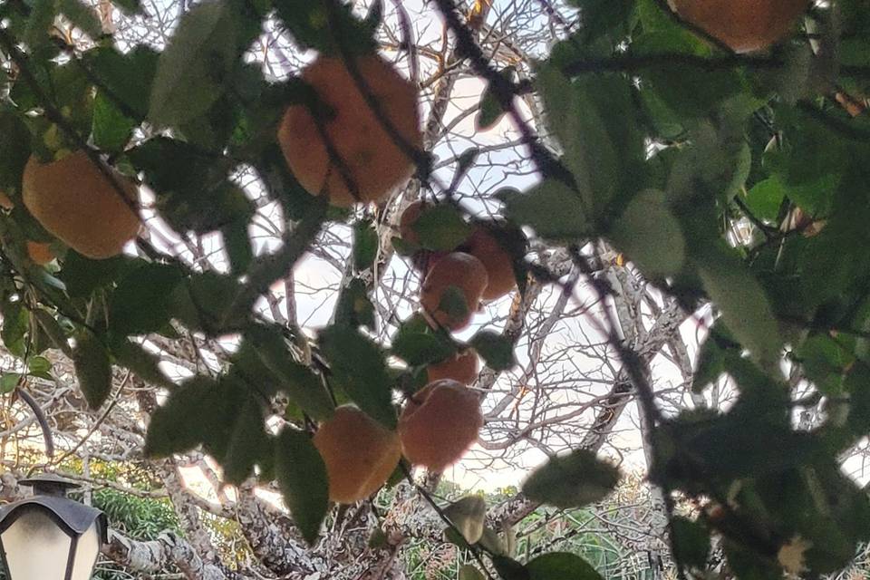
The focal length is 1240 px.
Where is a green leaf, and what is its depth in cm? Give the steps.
Pixel: (741, 304)
Edges: (709, 251), (775, 362)
Size in the image = sqrt((775 - 709)**2 + (362 - 251)**2) = 129 px
True size ~ 7.1 cm
Distance = focal length * true size / size in the image = 1240 * 7.1 / 129 = 68.2 cm
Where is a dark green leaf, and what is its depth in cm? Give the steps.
Pixel: (302, 481)
Edges: (289, 428), (313, 543)
Size in the image = sqrt((313 - 289)**2 + (543 - 428)**2) = 117 px
True size ~ 8.7 cm
Distance = focal length * true size / size in the image = 1240 * 8.7 / 117 = 92.2 cm
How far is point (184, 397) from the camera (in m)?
0.973
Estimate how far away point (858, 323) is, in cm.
97.5
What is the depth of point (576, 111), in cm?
69.6
